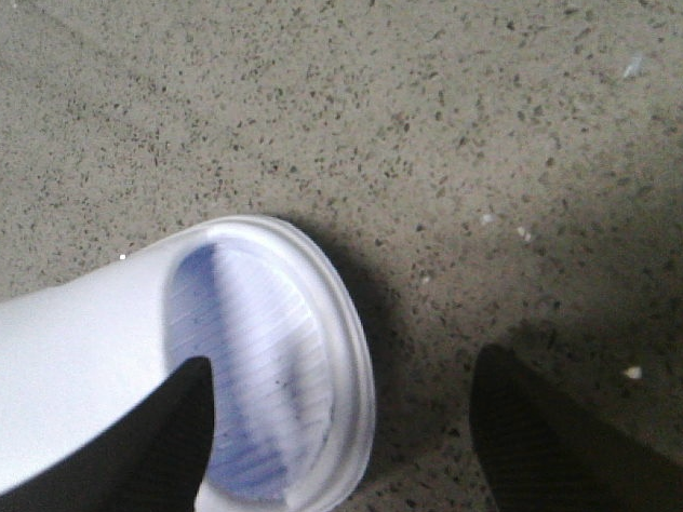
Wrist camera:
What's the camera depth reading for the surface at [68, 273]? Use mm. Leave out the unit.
241
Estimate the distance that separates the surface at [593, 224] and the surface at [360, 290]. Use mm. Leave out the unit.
68
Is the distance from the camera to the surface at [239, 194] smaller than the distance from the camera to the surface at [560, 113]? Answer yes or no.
No
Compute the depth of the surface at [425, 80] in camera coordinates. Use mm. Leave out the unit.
171
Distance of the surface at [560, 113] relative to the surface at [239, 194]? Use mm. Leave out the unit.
114
